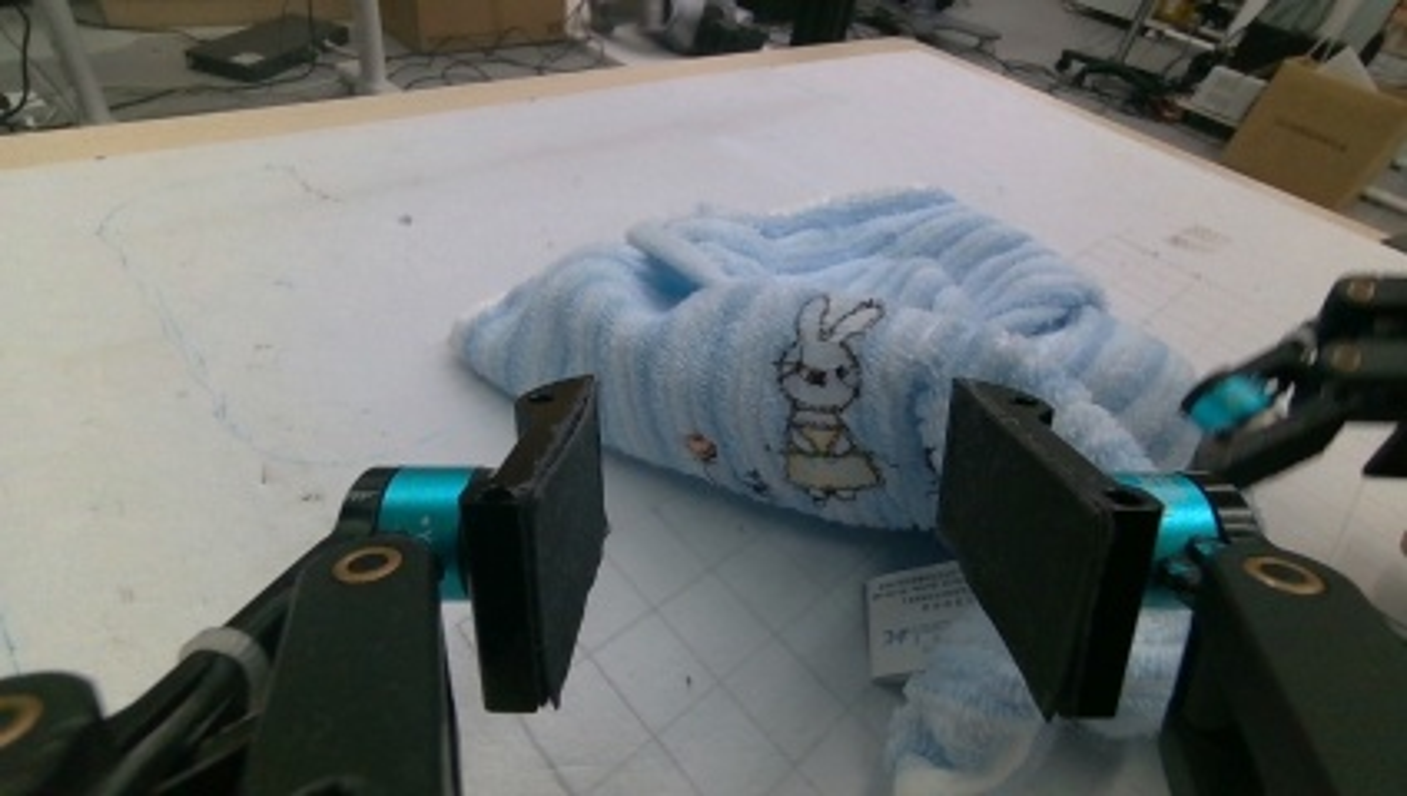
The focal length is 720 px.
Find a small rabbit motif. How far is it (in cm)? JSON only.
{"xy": [834, 472], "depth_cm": 18.3}
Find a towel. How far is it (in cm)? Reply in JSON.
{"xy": [774, 333], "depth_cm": 17.8}
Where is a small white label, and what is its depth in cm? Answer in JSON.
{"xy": [917, 598], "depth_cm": 18.4}
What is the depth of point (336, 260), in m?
0.261
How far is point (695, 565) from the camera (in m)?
0.188
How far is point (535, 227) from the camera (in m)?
0.302
